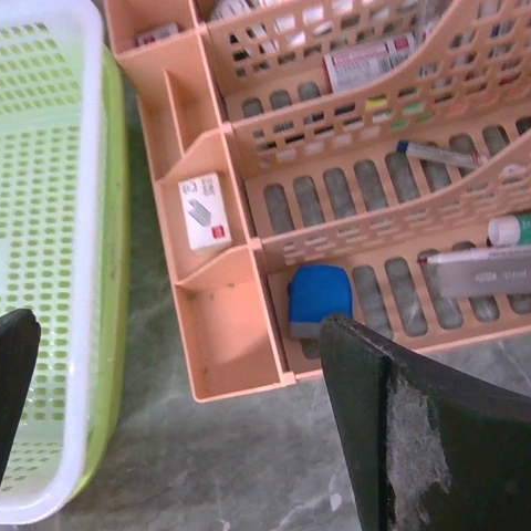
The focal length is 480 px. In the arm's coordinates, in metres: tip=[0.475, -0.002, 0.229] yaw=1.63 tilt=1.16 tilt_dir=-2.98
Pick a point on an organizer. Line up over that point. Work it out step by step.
Organizer: pixel (520, 87)
Spot straight below the gripper: (255, 366)
Error right in the picture ~ 0.194 m
Error up in the picture ~ 0.187 m
Picture right, in the arm's axes = (cos(yaw), sin(yaw)) = (cos(1.63), sin(1.63)) = (-0.059, 0.998)
Picture up, in the arm's axes = (-sin(yaw), cos(yaw)) = (-0.998, -0.059)
Move = error right * picture right + error up * picture up = 0.194 * (-0.059, 0.998) + 0.187 * (-0.998, -0.059) = (-0.198, 0.183) m
Target = tip + move = (0.475, -0.002) + (-0.198, 0.183) = (0.277, 0.181) m
Length of the move = sqrt((-0.198)**2 + 0.183**2) = 0.270 m
Lined up before moving (within 0.02 m)? 0.270 >= 0.02, so no
